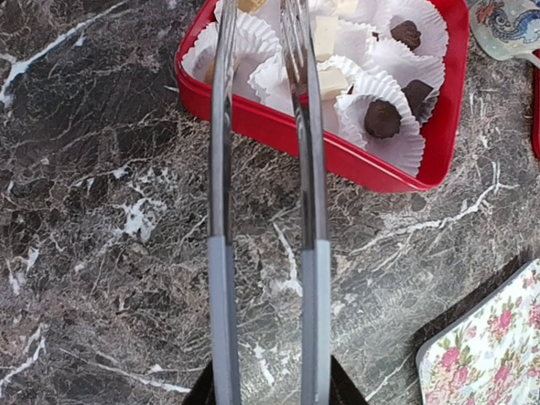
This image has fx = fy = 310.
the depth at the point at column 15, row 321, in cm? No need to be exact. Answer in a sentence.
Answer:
The distance from the camera to the point at column 15, row 321 is 18 cm.
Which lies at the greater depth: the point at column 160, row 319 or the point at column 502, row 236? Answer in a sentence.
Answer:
From the camera's viewpoint, the farther of the point at column 160, row 319 and the point at column 502, row 236 is the point at column 502, row 236.
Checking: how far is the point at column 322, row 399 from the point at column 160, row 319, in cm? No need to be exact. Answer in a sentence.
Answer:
A straight line from the point at column 322, row 399 to the point at column 160, row 319 would be 17 cm long.
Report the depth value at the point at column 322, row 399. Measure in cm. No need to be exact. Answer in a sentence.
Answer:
The point at column 322, row 399 has a depth from the camera of 6 cm.
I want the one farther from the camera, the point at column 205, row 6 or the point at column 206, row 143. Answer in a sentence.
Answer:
Ranking the point at column 205, row 6 and the point at column 206, row 143 by depth, the farther comes out as the point at column 206, row 143.
